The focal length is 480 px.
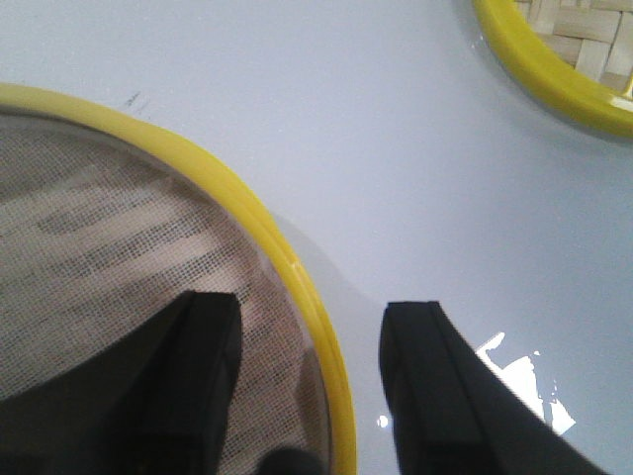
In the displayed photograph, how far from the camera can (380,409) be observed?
0.821ft

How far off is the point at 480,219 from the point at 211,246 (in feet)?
0.490

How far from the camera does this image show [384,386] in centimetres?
10.6

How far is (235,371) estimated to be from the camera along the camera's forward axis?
10.3 cm

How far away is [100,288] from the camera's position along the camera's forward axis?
0.229 meters

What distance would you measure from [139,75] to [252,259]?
13.7 cm

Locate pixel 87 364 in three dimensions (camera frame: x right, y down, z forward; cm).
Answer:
(-3.9, 2.5, 8.2)

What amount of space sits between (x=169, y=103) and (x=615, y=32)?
0.837 feet

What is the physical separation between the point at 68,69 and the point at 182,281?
0.501 feet

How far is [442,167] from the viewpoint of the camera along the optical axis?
0.281 meters

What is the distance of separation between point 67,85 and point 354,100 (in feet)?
0.548

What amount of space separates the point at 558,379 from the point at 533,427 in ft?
0.701

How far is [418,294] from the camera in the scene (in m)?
0.264

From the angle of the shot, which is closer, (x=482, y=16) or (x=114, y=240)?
(x=114, y=240)

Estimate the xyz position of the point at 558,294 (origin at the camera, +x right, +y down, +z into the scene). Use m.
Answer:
(0.131, 0.043, 0.266)

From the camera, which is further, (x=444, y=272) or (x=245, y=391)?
(x=444, y=272)

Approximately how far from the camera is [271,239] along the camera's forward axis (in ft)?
0.680

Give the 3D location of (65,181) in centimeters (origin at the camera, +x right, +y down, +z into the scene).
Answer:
(-12.3, -1.7, 23.9)

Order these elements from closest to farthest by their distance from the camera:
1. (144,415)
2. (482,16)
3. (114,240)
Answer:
(144,415) < (114,240) < (482,16)

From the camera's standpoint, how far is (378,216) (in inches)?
10.74

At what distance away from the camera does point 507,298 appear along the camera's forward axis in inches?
10.43

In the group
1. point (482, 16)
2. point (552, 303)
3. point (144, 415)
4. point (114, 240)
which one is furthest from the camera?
point (482, 16)
